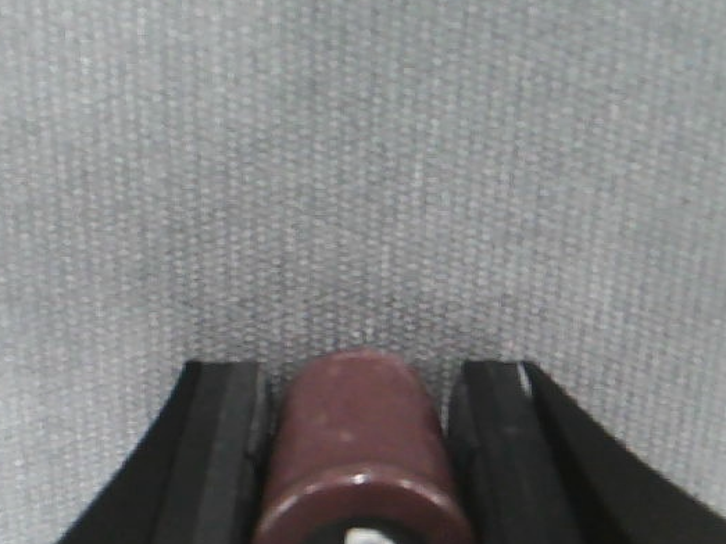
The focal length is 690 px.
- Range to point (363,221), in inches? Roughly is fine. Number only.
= 5
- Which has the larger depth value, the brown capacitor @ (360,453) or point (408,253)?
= point (408,253)
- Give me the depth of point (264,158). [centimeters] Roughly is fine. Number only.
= 11
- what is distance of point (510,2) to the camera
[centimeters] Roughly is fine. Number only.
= 11
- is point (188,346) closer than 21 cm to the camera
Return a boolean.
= true
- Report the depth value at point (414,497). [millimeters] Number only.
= 86
